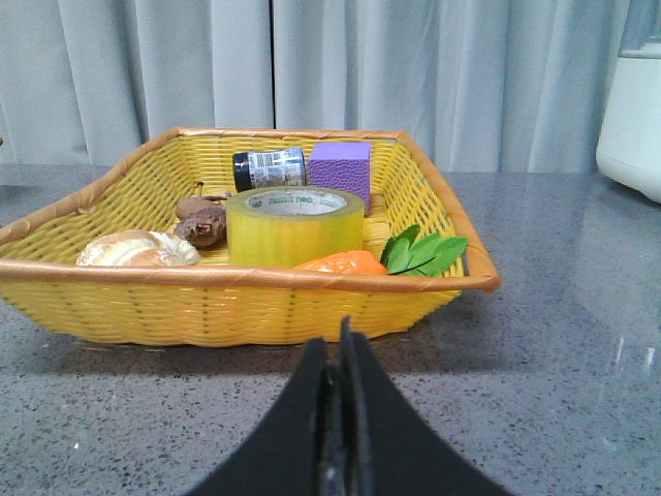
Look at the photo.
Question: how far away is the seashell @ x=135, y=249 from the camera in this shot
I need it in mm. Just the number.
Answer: 305

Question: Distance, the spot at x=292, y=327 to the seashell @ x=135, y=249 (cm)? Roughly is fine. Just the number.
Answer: 10

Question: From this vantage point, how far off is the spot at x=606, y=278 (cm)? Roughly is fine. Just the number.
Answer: 41

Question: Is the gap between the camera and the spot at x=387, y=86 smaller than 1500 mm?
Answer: Yes

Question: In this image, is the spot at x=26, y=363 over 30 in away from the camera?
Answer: No

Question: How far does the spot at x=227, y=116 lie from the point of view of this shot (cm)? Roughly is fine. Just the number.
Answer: 75

